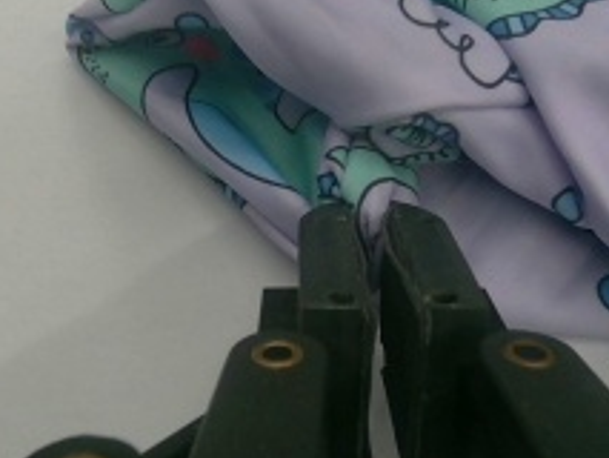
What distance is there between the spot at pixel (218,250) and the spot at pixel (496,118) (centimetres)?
5.8

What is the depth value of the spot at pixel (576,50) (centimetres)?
8.8

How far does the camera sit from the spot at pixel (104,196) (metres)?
0.126

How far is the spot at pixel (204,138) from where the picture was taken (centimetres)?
10.2

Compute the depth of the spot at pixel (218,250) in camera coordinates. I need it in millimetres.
121

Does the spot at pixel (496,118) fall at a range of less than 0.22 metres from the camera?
Yes

